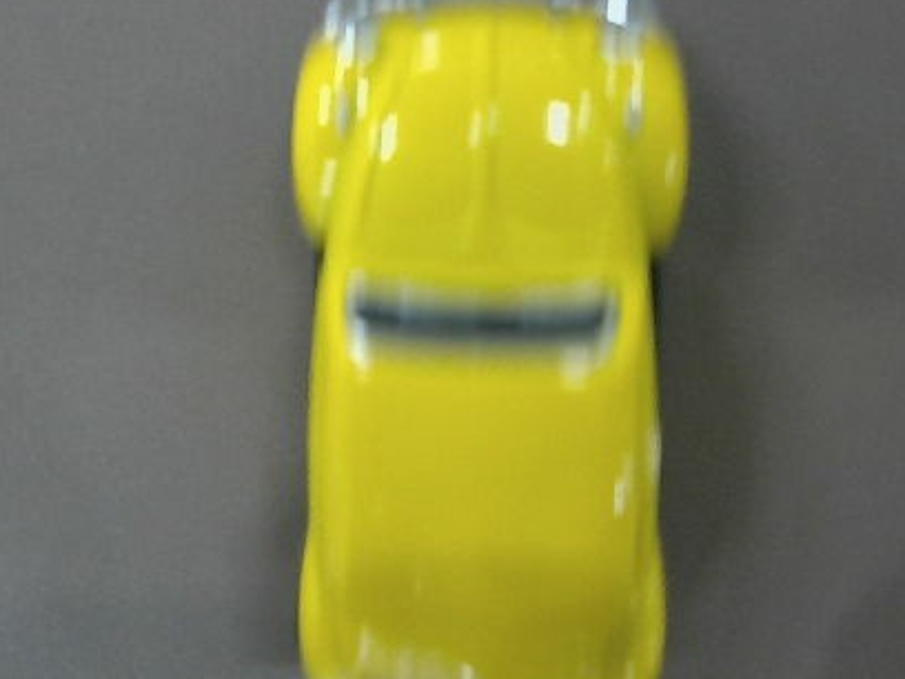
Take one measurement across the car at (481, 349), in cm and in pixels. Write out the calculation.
True size ≈ 4.0 cm
Edge pixels: (311, 349), (655, 349)
Apparent size = 655 − 311 = 344 px
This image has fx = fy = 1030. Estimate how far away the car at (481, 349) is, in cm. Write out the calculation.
Distance = focal length × true size ÷ apparent size = 1030 × 4.0 ÷ 344 = 12.0 cm
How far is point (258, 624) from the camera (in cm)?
15.9
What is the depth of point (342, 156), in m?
0.125
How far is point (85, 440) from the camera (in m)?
0.159
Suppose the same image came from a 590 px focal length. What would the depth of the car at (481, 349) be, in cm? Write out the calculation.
Distance = focal length × true size ÷ apparent size = 590 × 4.0 ÷ 344 = 6.9 cm
